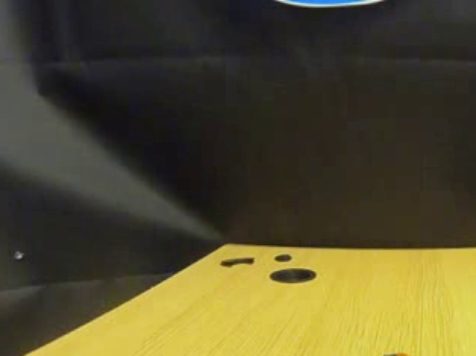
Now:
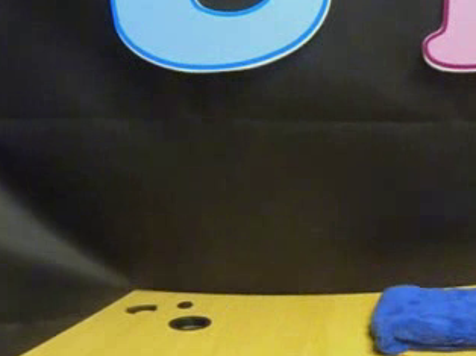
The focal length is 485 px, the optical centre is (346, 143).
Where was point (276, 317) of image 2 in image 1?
[383, 270]
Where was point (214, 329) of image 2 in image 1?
[319, 281]
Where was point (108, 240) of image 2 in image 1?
[203, 189]
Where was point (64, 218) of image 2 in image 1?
[159, 166]
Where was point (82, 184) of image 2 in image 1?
[182, 128]
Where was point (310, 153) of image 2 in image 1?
[430, 96]
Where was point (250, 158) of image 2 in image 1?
[368, 100]
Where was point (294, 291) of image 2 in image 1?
[403, 245]
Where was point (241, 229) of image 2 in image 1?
[353, 177]
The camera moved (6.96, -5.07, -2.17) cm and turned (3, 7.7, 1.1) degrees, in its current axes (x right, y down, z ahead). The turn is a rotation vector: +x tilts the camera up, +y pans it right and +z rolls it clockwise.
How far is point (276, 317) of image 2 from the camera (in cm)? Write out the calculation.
Same point in image 1: (383, 270)
Lens distortion: too large to triangulate
Depth by eye ≈ 59.2 cm
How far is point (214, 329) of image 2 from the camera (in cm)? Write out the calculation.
Same point in image 1: (319, 281)
Lens distortion: too large to triangulate
Depth by eye ≈ 54.8 cm
